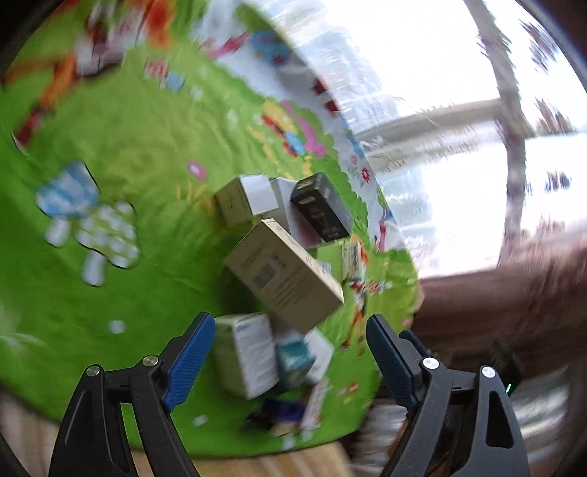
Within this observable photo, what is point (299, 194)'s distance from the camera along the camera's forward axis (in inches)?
9.91

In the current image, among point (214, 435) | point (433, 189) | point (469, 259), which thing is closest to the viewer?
point (214, 435)

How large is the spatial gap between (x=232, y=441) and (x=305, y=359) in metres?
0.12

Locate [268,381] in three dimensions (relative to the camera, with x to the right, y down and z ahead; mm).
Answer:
(-18, 112, 174)

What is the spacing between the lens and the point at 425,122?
0.45m

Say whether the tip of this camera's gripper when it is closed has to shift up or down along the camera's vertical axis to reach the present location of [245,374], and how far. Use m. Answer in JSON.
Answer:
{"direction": "down", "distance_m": 0.061}

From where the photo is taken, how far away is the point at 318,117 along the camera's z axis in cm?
42.9

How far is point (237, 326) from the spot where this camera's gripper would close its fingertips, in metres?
0.06

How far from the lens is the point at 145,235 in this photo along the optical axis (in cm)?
15.3

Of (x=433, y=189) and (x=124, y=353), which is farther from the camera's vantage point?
(x=433, y=189)

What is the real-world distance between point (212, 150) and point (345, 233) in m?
0.19

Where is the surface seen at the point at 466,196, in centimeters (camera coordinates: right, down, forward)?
(55.3, -17.9, 53.0)

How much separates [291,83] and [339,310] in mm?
458

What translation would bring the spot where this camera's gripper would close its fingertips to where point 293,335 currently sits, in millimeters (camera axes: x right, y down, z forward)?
(4, 44, 77)

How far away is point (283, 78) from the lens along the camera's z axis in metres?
0.36

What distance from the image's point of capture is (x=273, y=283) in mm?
184

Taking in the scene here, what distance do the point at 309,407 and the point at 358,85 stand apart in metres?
0.65

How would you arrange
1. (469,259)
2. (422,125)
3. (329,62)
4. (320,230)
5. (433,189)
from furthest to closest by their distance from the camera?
(469,259), (433,189), (422,125), (329,62), (320,230)

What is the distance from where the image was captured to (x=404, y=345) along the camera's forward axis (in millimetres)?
80

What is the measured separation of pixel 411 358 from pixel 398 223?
69.9 centimetres

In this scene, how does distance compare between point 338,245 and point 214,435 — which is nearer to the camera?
point 214,435

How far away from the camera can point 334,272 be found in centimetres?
38.7

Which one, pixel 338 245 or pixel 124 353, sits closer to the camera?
pixel 124 353

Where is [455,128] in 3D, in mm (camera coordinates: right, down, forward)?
(435, -327, 408)

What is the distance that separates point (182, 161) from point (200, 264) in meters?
0.10

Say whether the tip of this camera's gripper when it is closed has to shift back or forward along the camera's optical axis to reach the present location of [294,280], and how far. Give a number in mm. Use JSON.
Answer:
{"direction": "forward", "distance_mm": 51}

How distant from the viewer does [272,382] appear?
0.18 meters
